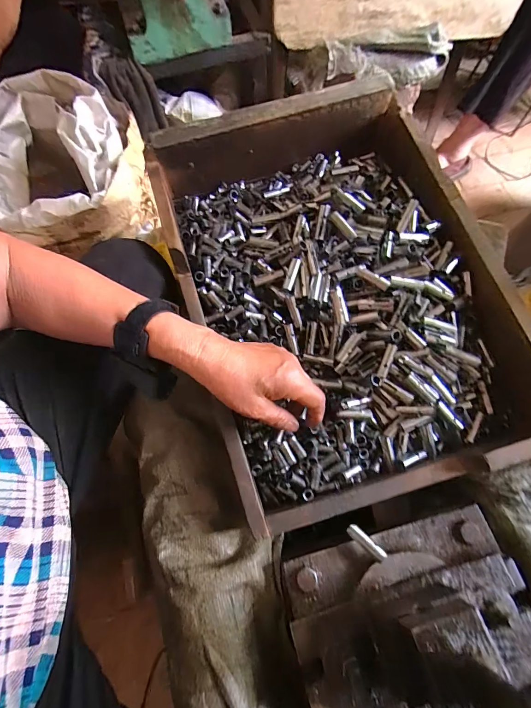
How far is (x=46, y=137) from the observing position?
2.419 ft

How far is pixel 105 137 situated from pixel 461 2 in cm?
86.1

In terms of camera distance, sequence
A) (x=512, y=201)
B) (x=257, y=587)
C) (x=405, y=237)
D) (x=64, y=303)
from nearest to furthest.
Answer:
(x=64, y=303) < (x=257, y=587) < (x=405, y=237) < (x=512, y=201)

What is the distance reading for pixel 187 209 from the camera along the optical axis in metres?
0.467

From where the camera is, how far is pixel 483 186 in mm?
1177

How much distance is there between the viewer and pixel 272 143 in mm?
444

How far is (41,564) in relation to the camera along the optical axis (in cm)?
27.7

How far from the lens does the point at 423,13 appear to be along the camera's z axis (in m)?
0.794

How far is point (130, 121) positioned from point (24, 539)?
72.1cm

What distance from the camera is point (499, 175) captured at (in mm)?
1206

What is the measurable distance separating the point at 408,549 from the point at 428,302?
25.9cm

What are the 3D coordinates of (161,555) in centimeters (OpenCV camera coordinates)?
(-11.3, 21.7, 35.2)

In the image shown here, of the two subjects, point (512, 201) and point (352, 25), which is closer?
point (352, 25)

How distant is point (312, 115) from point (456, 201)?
0.670ft

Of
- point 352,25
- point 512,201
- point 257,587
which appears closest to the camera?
point 257,587

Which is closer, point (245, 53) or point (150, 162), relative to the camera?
point (150, 162)

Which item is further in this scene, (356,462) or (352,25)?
(352,25)

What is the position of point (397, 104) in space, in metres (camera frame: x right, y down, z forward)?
(0.171, -0.325, 0.444)

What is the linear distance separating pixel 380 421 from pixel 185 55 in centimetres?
88.2

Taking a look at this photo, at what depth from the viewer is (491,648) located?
0.229 m

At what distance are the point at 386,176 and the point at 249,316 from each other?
0.277m

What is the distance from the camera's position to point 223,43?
0.761 meters

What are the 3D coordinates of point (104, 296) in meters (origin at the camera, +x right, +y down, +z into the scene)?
(-0.148, -0.052, 0.300)
